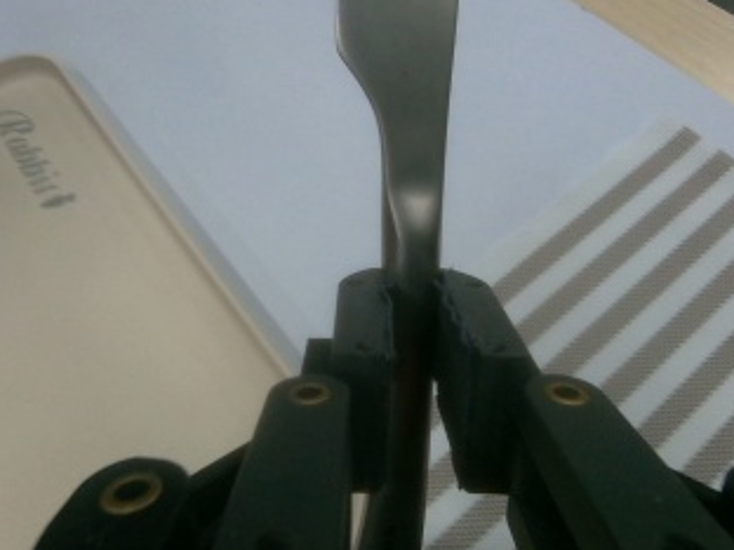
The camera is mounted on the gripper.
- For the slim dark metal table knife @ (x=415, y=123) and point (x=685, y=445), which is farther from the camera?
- That's point (x=685, y=445).
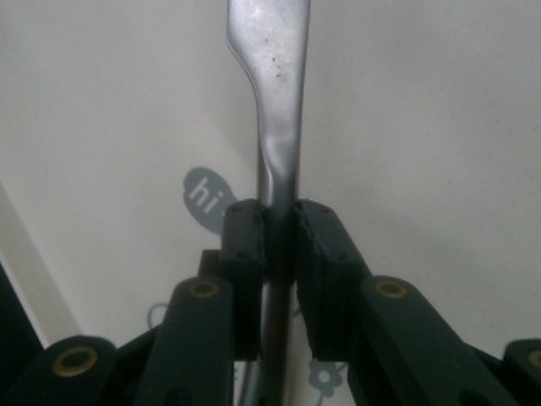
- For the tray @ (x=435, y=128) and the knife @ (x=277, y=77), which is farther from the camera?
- That's the tray.
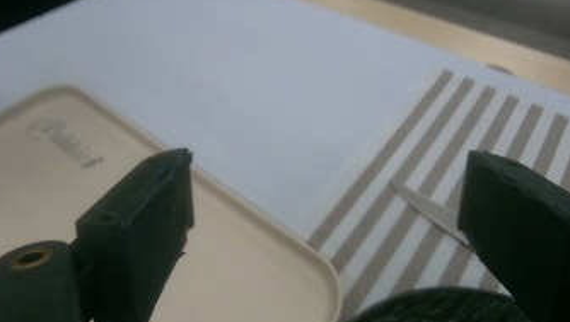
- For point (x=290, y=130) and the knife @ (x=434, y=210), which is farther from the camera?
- That's point (x=290, y=130).
